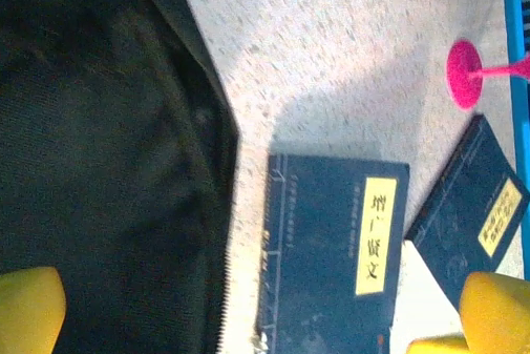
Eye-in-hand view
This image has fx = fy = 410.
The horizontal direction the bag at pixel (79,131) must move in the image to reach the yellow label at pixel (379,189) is right.
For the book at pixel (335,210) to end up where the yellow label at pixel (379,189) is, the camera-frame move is 4.0cm right, 1.3cm up and 2.4cm forward.
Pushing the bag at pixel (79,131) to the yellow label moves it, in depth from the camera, farther
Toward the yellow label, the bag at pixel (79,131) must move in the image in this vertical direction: down.
